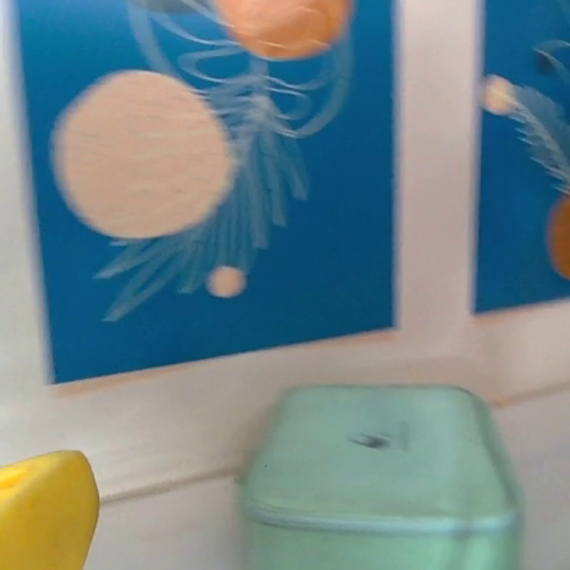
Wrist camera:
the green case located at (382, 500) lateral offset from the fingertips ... right by 0.026 meters
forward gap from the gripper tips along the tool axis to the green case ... 0.245 meters
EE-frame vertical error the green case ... down by 0.277 meters
